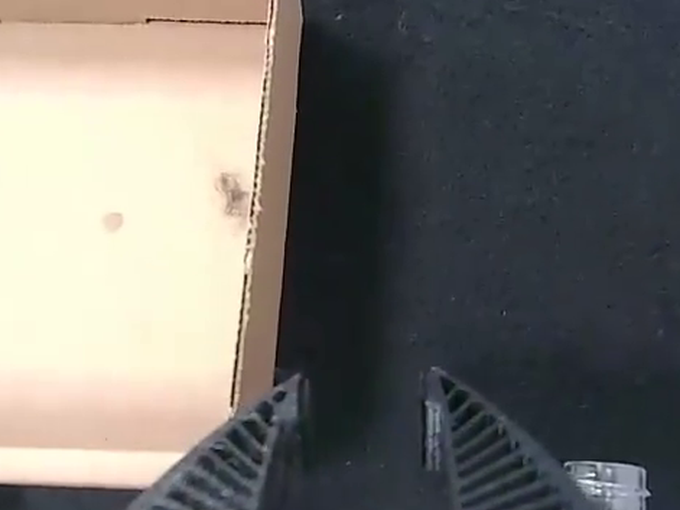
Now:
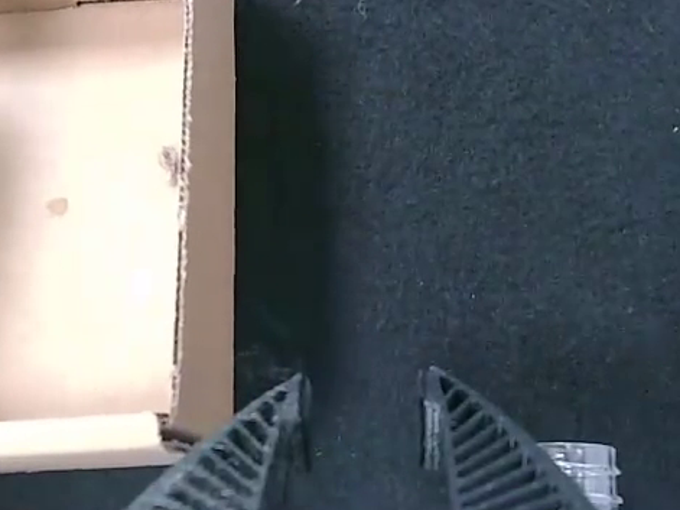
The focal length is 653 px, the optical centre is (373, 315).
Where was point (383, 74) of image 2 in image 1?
[421, 92]
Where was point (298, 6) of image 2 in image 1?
[339, 22]
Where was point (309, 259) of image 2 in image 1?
[344, 271]
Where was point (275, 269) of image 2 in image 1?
[310, 280]
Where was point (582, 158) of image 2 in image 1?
[616, 180]
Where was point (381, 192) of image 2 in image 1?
[416, 208]
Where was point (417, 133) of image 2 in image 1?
[454, 151]
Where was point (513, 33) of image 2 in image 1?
[550, 56]
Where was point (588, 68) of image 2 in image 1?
[624, 92]
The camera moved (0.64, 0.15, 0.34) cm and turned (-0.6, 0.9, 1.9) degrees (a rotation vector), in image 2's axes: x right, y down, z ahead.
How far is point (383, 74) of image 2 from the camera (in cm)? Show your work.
In image 1: (421, 92)
Lens distortion: small
With the camera's turn undone = (421, 92) rotated by (0.6, -0.9, -1.9) degrees = (403, 83)
Shift in x = 403 − 383 = 20 px
Pixels from centre = 403 − 373 = 30 px
Depth = (focal length × move right − pixels from centre × move ahead) / shift = (653 × 0.64 − 30 × 0.34) / 20 = (417.92 − 10.2) / 20 = 407.72 / 20 = 20.4 cm
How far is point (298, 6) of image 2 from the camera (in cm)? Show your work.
In image 1: (339, 22)
Lens distortion: small
With the camera's turn undone = (339, 22) rotated by (0.6, -0.9, -1.9) degrees = (319, 15)
Shift in x = 319 − 298 = 21 px
Pixels from centre = 319 − 373 = -54 px
Depth = (focal length × move right − pixels from centre × move ahead) / shift = (653 × 0.64 − (-54) × 0.34) / 21 = (417.92 − (-18.36)) / 21 = 436.28 / 21 = 20.8 cm
